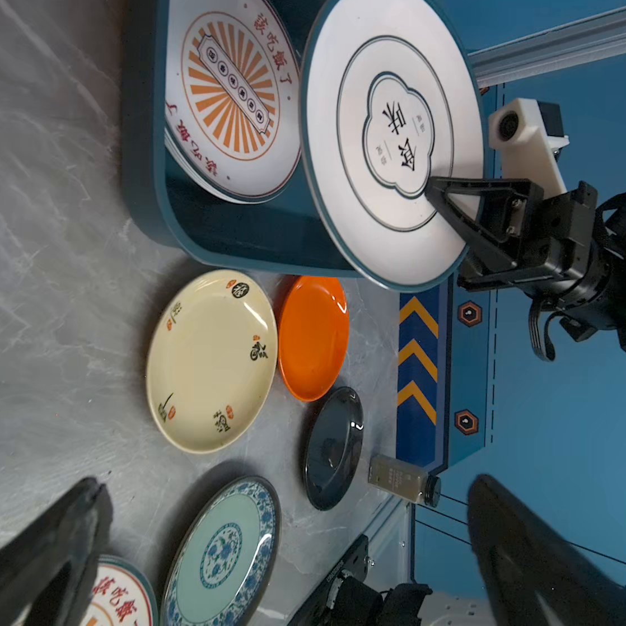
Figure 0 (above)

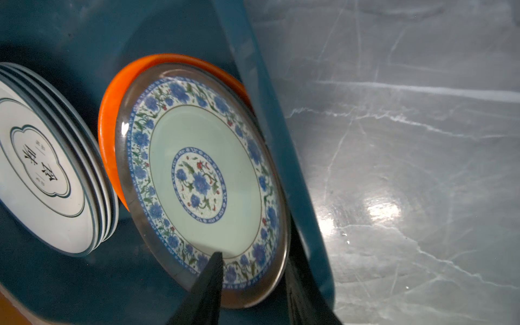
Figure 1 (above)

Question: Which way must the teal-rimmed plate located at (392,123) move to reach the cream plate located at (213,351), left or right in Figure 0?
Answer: left

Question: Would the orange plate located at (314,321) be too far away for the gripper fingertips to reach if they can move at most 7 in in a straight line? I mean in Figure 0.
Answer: yes

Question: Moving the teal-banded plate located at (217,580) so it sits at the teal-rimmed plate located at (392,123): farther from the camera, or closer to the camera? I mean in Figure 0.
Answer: closer

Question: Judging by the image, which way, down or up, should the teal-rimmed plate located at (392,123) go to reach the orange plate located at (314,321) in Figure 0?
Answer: down

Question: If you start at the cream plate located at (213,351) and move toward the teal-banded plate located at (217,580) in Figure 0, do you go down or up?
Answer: down

